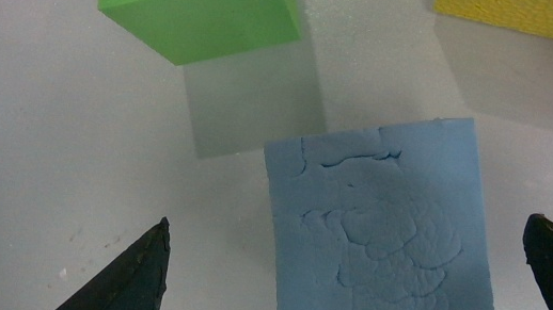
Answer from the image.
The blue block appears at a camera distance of 11.7 centimetres.
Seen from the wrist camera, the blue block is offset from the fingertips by 1.5 centimetres right.
